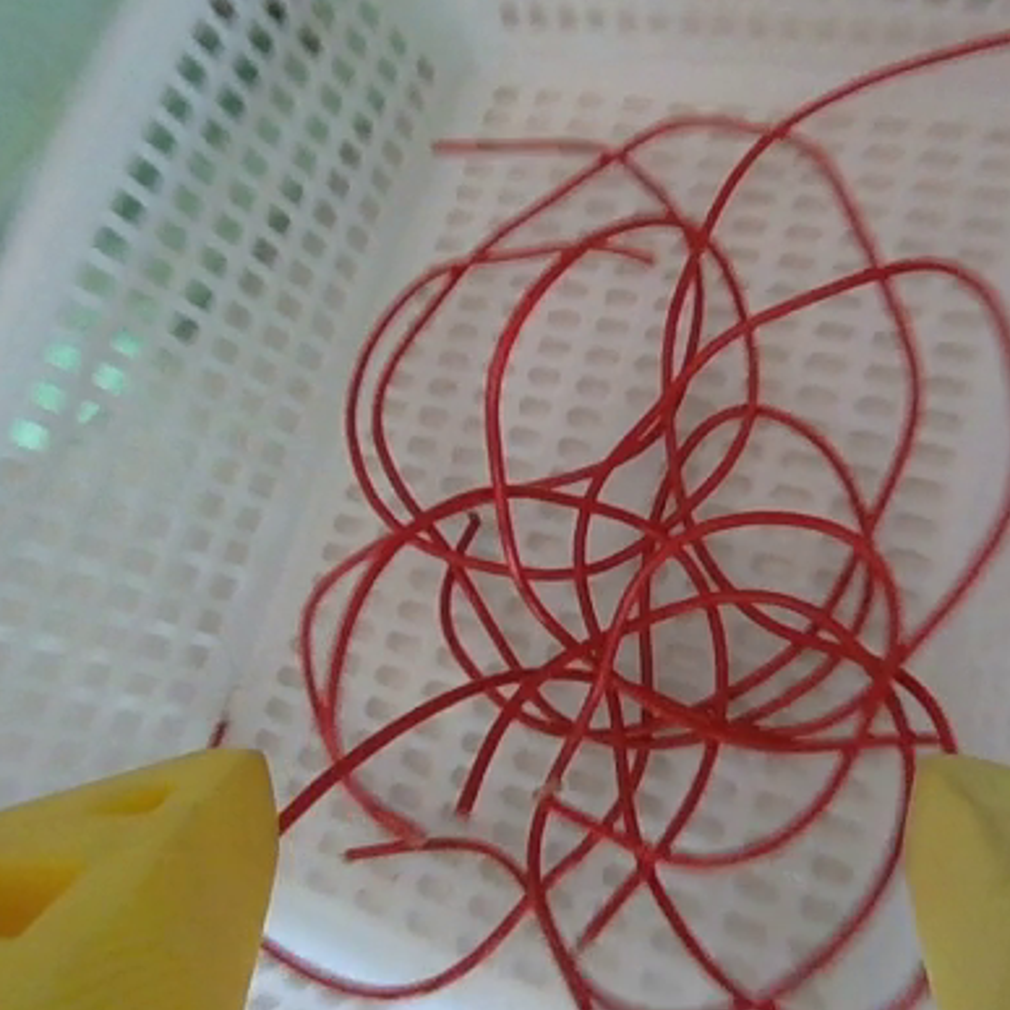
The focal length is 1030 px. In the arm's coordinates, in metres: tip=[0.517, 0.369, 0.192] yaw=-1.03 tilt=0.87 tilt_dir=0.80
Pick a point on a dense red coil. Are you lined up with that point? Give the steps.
Dense red coil: at (578, 690)
Where the gripper would land, going straight down: (789, 820)
Error right in the image ≈ -0.052 m
Error up in the image ≈ 0.031 m
Image right, in the arm's axes = (cos(yaw), sin(yaw)) = (cos(-1.03), sin(-1.03)) = (0.515, -0.857)
Image up, in the arm's axes = (-sin(yaw), cos(yaw)) = (0.857, 0.515)
Move = error right × image right + error up × image up = -0.052 × (0.515, -0.857) + 0.031 × (0.857, 0.515) = (0.000, 0.061) m
New position = tip + move = (0.517, 0.369) + (0.000, 0.061) = (0.517, 0.430) m
Length of the move = √(0.000² + 0.061²) = 0.061 m
Lined up (within 0.02 m)? 0.061 ≥ 0.02, so no
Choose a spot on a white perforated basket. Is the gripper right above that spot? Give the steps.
White perforated basket: at (121, 507)
Where the gripper would land, going straight down: (789, 820)
Error right in the image ≈ -0.158 m
Error up in the image ≈ 0.074 m
Image right, in the arm's axes = (cos(yaw), sin(yaw)) = (cos(-1.03), sin(-1.03)) = (0.515, -0.857)
Image up, in the arm's axes = (-sin(yaw), cos(yaw)) = (0.857, 0.515)
Move = error right × image right + error up × image up = -0.158 × (0.515, -0.857) + 0.074 × (0.857, 0.515) = (-0.018, 0.174) m
New position = tip + move = (0.517, 0.369) + (-0.018, 0.174) = (0.499, 0.543) m
Length of the move = √((-0.018)² + 0.174²) = 0.175 m
Lined up (within 0.02 m)? 0.175 ≥ 0.02, so no
